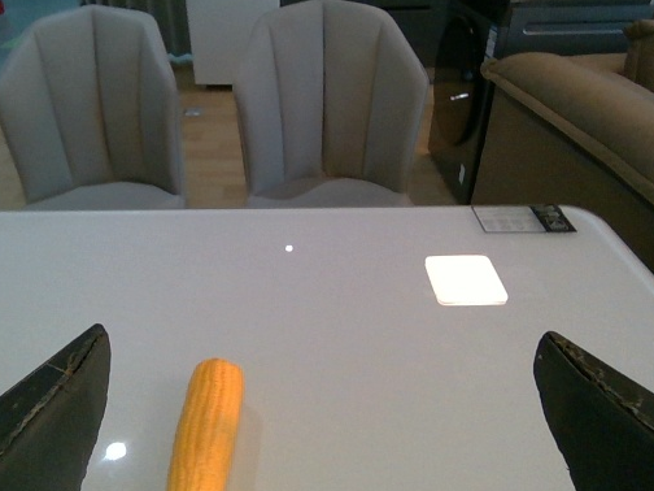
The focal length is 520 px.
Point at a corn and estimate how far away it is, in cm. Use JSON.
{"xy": [203, 443], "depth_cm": 41.3}
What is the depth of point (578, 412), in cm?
8.7
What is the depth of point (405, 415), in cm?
49.9
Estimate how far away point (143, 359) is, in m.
0.563
